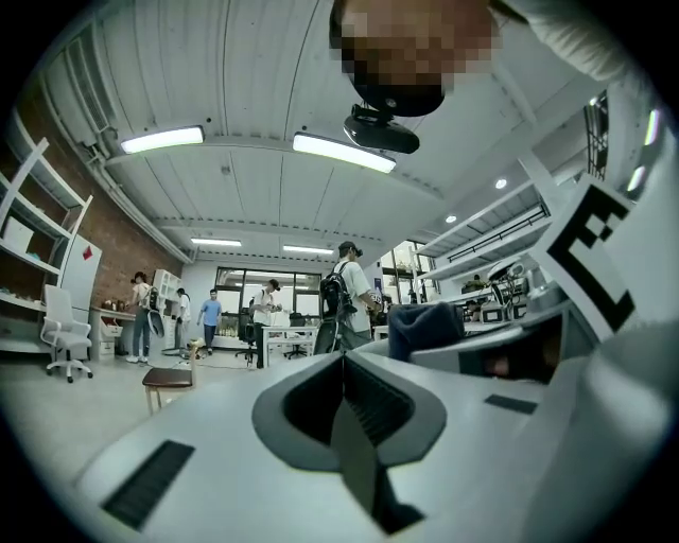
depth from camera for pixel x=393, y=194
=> 2.60 m or so.
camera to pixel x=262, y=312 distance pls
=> 2.56 m, roughly.
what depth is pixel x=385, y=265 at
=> 6.52 m or so.
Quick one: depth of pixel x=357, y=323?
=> 1.33 m, roughly.
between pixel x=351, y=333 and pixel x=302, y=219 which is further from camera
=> It would be pixel x=302, y=219.
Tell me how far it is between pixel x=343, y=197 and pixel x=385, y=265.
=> Somewhere around 4.40 m.
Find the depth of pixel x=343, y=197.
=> Somewhere near 2.68 m.
